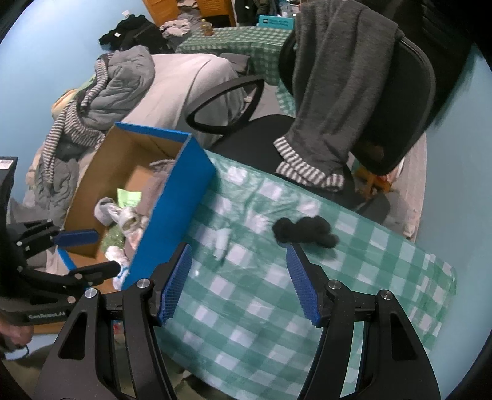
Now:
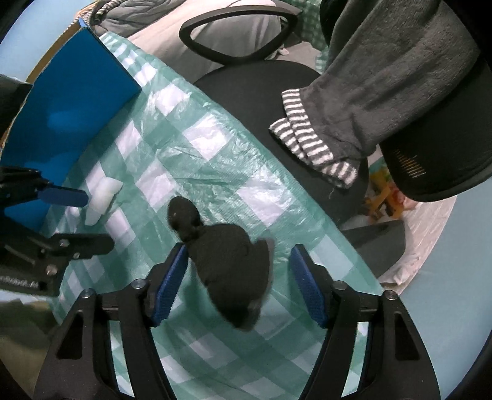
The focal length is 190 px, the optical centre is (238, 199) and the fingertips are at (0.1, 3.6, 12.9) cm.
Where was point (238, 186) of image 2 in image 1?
[295, 206]
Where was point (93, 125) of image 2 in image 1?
[193, 206]
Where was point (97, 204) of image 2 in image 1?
[220, 246]
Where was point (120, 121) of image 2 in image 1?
[209, 197]
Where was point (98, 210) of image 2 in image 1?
[222, 249]
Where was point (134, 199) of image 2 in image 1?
[245, 234]
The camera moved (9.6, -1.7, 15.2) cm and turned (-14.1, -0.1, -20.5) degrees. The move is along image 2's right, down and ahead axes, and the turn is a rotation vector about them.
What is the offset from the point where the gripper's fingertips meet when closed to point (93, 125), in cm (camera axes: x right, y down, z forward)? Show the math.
In image 1: (193, 206)
Lens distortion: too large to triangulate
Depth by eye ≈ 14.9 cm
Right of the camera ≈ -15.6 cm
Down from the camera ≈ -7.9 cm
Offset = (right, down, depth) − fingertips = (-15.6, -7.9, 14.9) − (0.1, 3.6, 12.9) = (-15.7, -11.5, 2.0) cm
Between the fingers? no
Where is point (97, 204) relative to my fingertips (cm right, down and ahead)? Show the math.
In image 1: (220, 246)
Lens distortion: too large to triangulate
Depth by eye ≈ 14.2 cm
Right of the camera ≈ -13.2 cm
Down from the camera ≈ 0.5 cm
Offset = (right, down, depth) − fingertips = (-13.2, 0.5, 14.2) − (0.1, 3.6, 12.9) = (-13.3, -3.1, 1.3) cm
Between the fingers? no
